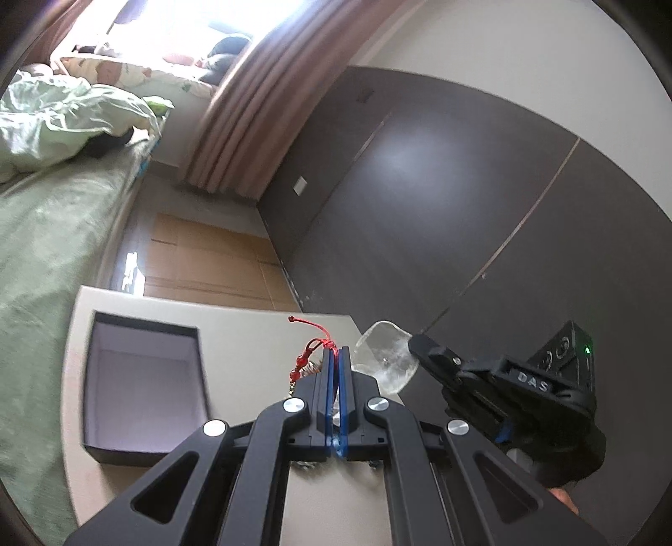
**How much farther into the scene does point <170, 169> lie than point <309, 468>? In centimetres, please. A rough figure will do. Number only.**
101

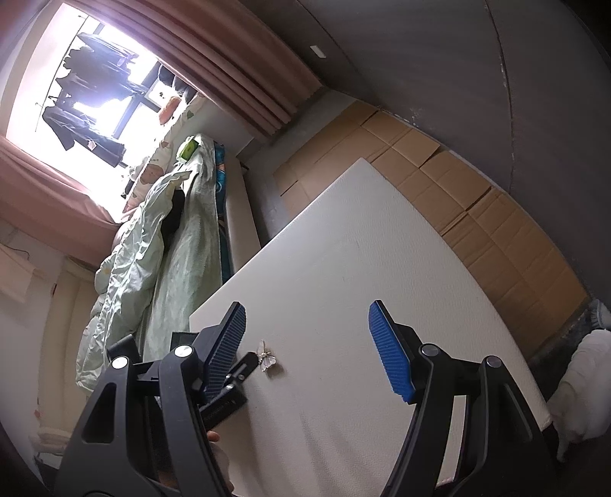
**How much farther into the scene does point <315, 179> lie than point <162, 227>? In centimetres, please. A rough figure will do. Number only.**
37

